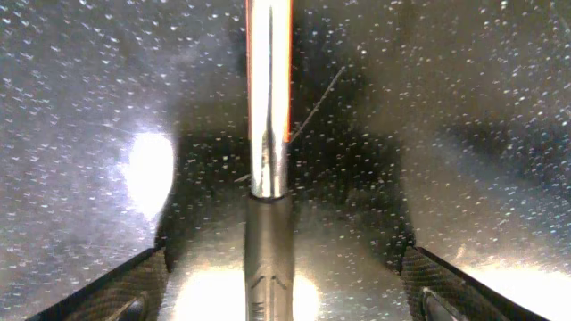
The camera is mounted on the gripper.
If you measured straight from the spot at [173, 269] to the metal shaft at [267, 98] with a ruler, what would you get?
A) 219 mm B) 113 mm C) 58 mm
Answer: C)
Calculate the distance from the spot at [417, 234] to the spot at [169, 21].
A) 89 mm B) 46 mm
Answer: A)
Distance of the metal shaft at [267, 98] from the lens?
A) 121 mm B) 70 mm
Answer: B)
please estimate depth for the spot at [271, 186]
A) 43 mm B) 78 mm
Answer: B)
What's the as-the-crow-flies distance from the spot at [111, 228] to the spot at [431, 303]?
A) 47 mm B) 86 mm C) 25 mm
Answer: B)
